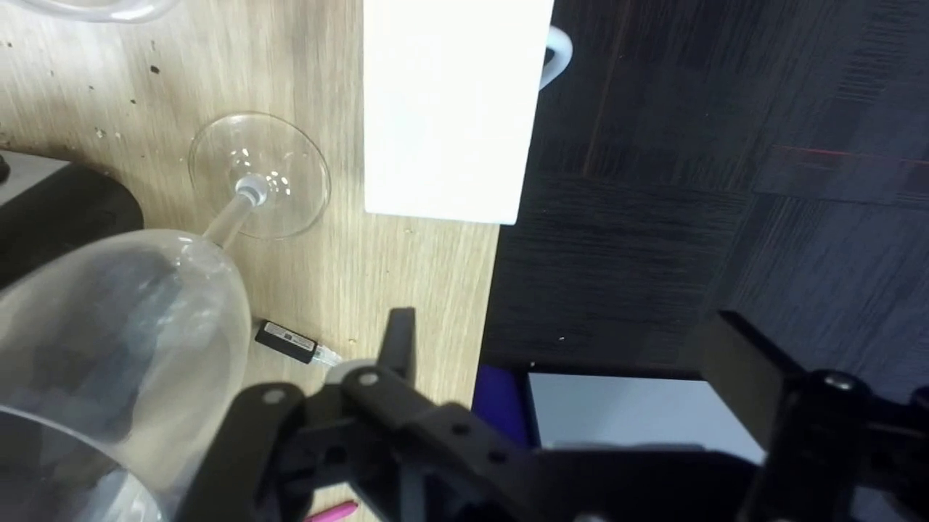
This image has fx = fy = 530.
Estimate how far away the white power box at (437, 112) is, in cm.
22.6
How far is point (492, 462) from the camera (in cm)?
8.3
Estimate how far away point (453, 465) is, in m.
0.083
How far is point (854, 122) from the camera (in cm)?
103.5
